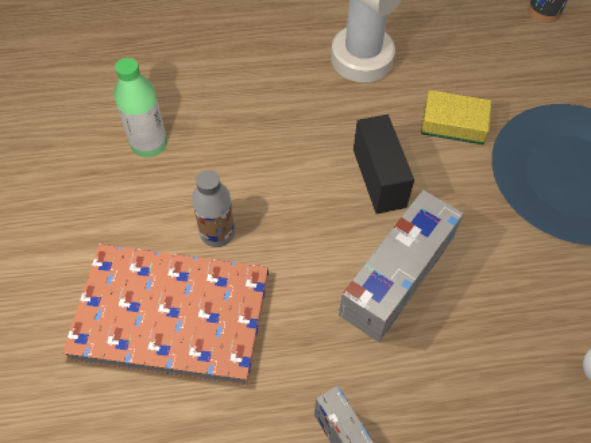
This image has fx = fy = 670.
Can you tell how far the box @ (344, 430) is from the camera? Report lengths in centimeters.
Answer:
74.5
Let me know the depth of the book @ (169, 314). Report lengths in centimeters.
Answer:
87.0
please estimate depth for the bottle @ (213, 210)
Report lengths in centimeters.
Answer:
87.1
Looking at this photo, would you say the plate @ (579, 174) is nearer to the camera than pixel (436, 8)?
Answer:
Yes
